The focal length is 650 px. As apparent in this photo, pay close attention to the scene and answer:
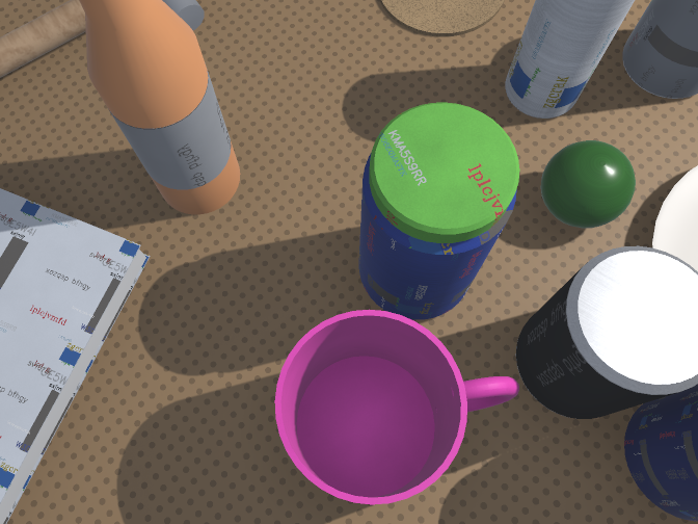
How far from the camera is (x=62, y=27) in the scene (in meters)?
0.487

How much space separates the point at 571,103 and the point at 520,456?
24.6cm

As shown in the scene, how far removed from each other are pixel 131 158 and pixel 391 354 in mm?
241

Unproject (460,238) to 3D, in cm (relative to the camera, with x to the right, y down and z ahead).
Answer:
(5.1, -1.1, 30.1)

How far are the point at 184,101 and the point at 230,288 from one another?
0.468ft

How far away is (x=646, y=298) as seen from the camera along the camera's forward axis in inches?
12.61

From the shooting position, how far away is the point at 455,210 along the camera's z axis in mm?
296

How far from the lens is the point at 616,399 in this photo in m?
0.333

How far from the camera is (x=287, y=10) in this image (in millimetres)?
516

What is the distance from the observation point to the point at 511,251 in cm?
44.6

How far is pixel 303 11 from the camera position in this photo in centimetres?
51.6

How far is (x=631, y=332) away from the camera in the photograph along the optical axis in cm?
31.5

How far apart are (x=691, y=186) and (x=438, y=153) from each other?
0.763ft

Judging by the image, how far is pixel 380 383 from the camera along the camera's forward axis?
1.351 feet

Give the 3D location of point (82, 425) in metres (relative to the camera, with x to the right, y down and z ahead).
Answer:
(-0.171, 0.105, 0.406)

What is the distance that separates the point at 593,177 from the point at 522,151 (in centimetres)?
7.8

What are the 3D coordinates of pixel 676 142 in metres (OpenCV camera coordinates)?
(0.233, -0.085, 0.475)
